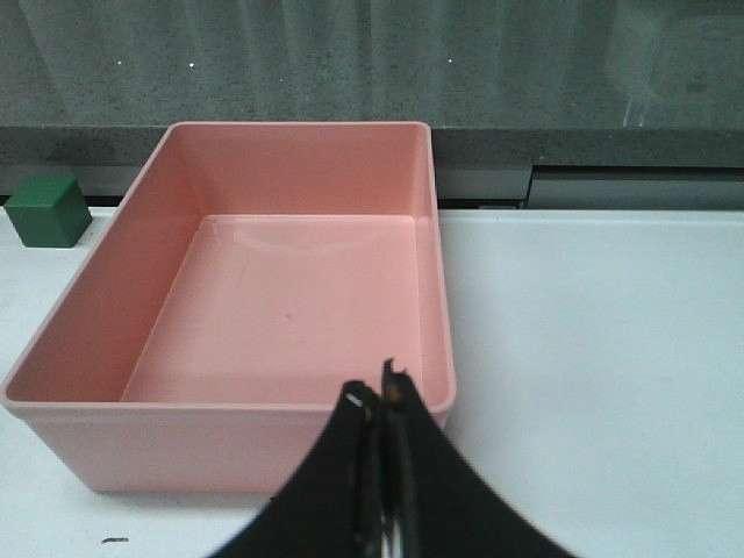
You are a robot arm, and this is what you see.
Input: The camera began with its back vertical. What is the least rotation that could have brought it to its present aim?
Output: 42 deg.
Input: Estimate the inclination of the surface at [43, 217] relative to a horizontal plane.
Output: 90 deg.
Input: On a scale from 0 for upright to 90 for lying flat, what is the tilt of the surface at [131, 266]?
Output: 3 deg.
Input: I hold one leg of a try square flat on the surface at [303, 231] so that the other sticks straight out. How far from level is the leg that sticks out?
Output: 90 deg.
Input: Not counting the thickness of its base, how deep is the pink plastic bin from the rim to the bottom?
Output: 10 cm.
